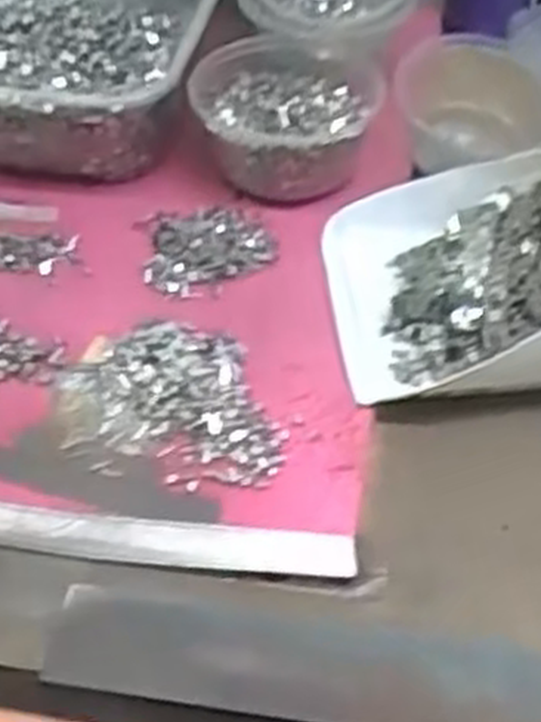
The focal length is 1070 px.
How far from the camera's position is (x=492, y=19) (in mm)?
771

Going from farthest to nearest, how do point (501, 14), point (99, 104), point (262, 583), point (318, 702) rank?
point (501, 14) → point (99, 104) → point (262, 583) → point (318, 702)

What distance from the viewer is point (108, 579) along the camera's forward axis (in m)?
0.49

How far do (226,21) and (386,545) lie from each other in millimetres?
398

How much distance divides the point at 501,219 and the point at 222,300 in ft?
0.52

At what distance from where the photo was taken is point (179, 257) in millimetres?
622

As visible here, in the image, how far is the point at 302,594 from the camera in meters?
0.48

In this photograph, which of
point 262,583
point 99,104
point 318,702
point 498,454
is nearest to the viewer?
point 318,702

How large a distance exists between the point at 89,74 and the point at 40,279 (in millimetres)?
158

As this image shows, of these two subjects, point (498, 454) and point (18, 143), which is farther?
point (18, 143)

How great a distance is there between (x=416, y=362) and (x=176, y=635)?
19.2 cm

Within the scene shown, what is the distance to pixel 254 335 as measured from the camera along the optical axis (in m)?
0.59

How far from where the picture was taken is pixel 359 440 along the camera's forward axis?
535 millimetres

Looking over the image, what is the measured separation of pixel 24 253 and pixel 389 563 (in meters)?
0.29

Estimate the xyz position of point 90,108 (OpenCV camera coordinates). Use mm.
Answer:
(-103, -144, 625)

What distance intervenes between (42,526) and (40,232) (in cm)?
21.1

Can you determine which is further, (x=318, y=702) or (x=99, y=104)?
(x=99, y=104)

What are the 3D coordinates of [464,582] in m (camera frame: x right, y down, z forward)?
(0.090, 0.102, 0.486)

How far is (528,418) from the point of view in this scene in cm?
54.9

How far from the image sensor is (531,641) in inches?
18.19

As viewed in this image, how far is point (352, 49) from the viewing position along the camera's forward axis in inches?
27.67

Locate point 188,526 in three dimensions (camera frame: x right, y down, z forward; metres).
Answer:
(-0.039, 0.078, 0.499)

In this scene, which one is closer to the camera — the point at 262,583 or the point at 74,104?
the point at 262,583
